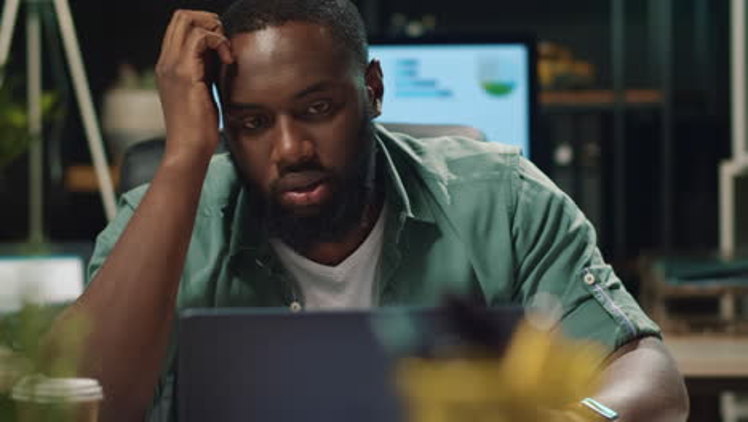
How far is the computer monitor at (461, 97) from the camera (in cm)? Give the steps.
Edges: (383, 99), (535, 99)
Actual size ≈ 19.9 cm
Apparent size = 535 - 383 = 152 px
Focal length ≈ 2190 px
Distance = focal length · actual size / apparent size = 2190 · 19.9 / 152 = 286.7 cm
